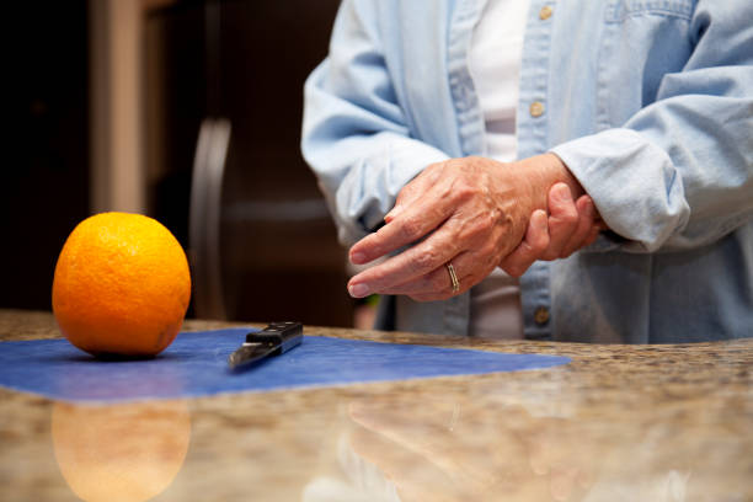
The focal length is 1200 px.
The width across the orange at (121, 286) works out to 8.2 cm.
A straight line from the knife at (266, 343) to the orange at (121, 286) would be 9.3 cm long.
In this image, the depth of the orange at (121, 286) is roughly 70.9 cm.
